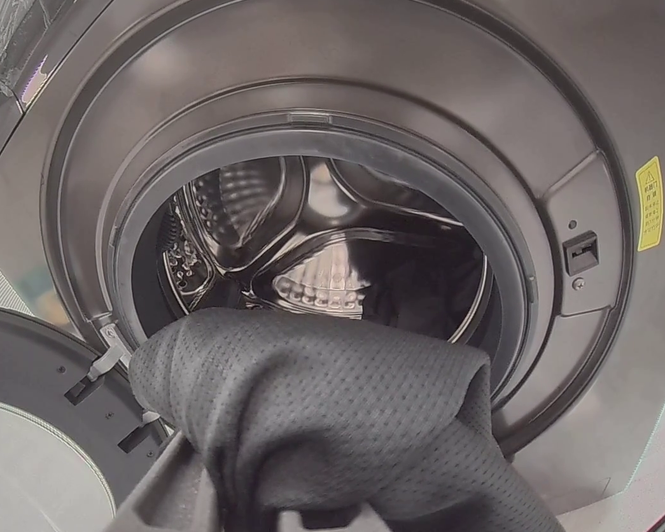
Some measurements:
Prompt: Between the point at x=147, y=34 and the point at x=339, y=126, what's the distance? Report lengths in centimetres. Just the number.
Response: 11.5

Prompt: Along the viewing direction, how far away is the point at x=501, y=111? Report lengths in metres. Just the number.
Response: 0.150

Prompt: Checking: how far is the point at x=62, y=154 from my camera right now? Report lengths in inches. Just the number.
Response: 6.8

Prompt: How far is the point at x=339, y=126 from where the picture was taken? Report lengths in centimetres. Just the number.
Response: 15.8

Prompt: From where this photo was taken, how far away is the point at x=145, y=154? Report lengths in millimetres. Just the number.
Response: 176

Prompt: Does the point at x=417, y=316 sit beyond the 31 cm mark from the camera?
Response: yes

